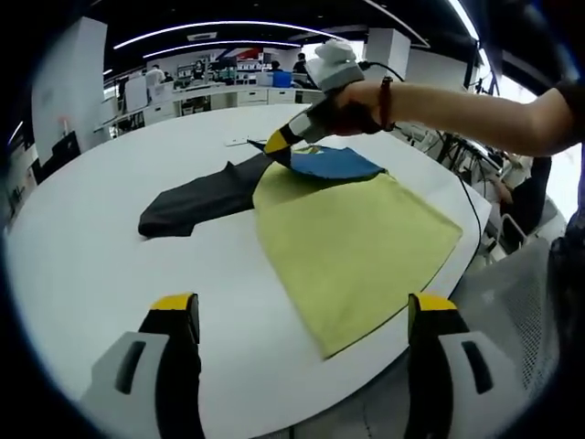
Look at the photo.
(1) From this vantage point, how far off is the shirt located at 357,229?
Solution: around 28.5 cm
(2) What's the camera depth reading for pixel 249,222?
Solution: around 27.4 cm
(3) Does pixel 428,237 appear closer to the camera than pixel 418,90 in this picture? Reply YES or NO.
Solution: NO
(4) I want to know how far pixel 322,277 is from the camera.
Solution: around 21.7 cm
(5) Pixel 202,205 closer than 20 cm to the lens? Reply YES or NO.
Solution: NO
